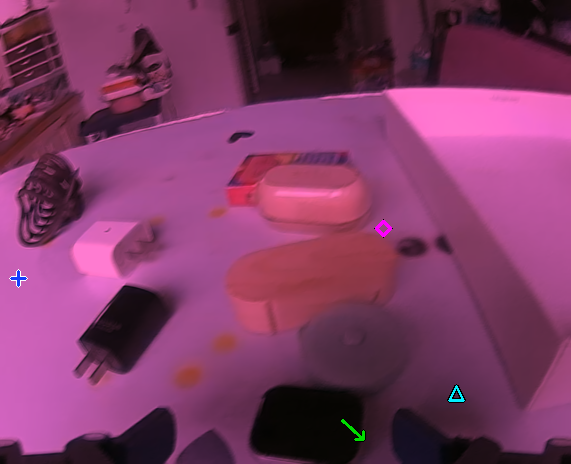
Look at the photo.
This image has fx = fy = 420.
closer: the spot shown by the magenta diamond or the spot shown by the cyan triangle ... the spot shown by the cyan triangle
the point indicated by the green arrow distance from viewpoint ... 5.9 in
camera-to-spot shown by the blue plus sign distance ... 11.3 in
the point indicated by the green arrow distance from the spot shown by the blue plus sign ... 11.3 in
